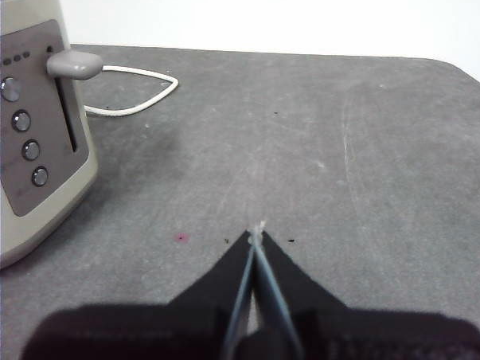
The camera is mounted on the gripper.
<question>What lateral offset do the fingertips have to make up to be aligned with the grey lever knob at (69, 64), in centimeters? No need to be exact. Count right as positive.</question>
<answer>-12</answer>
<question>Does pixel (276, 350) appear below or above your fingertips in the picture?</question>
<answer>below</answer>
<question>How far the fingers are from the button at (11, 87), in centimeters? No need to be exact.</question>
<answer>18</answer>
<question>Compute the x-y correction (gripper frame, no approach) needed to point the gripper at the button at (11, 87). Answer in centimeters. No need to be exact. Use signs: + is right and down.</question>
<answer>[-14, -4]</answer>
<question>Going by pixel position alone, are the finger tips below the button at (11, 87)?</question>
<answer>yes</answer>
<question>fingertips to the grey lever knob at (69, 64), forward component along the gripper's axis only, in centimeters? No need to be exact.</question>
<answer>12</answer>
